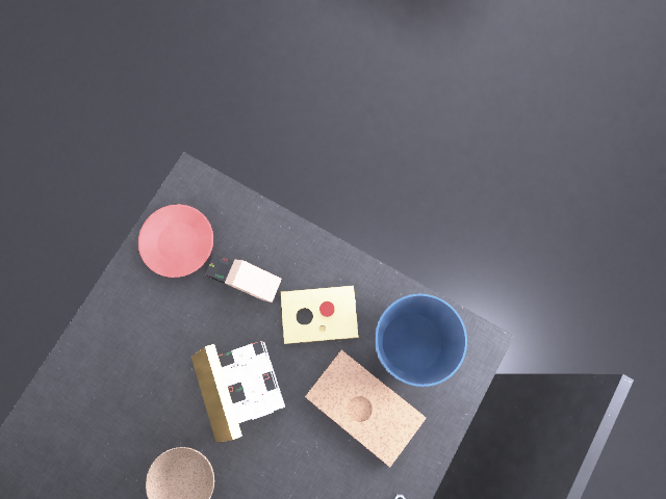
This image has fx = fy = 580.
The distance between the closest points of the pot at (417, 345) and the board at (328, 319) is 38 millimetres.
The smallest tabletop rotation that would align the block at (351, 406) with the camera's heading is 54 deg.
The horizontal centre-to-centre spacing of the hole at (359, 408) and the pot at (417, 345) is 158 millimetres.
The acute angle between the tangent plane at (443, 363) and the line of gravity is 13 deg.
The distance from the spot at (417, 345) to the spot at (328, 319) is 178 millimetres.
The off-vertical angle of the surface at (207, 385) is 28 deg.
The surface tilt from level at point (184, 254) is 1 deg.
